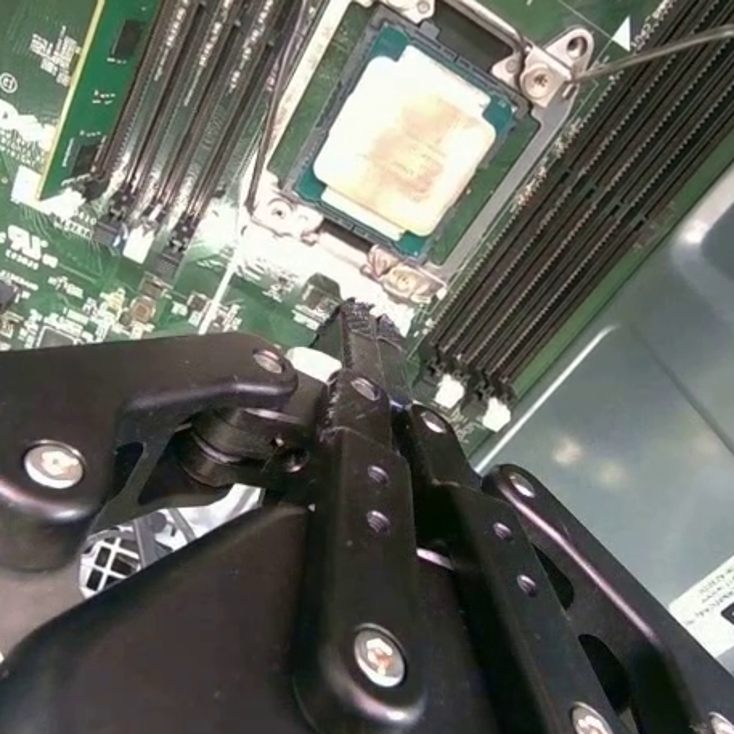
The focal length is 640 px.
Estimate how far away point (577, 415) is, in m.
0.214
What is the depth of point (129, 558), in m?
0.256
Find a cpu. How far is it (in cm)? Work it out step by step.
Position in the image: (410, 135)
Endpoints: (364, 222), (448, 69)
Apparent size = √((448 − 364)² + (222 − 69)²) = 175 px
True size ≈ 4.9 cm
Distance from the camera = focal length × true size ÷ apparent size = 640 × 4.9 ÷ 175 = 17.9 cm
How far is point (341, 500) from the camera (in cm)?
8.3
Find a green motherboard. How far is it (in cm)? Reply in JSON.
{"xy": [44, 193], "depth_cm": 17.1}
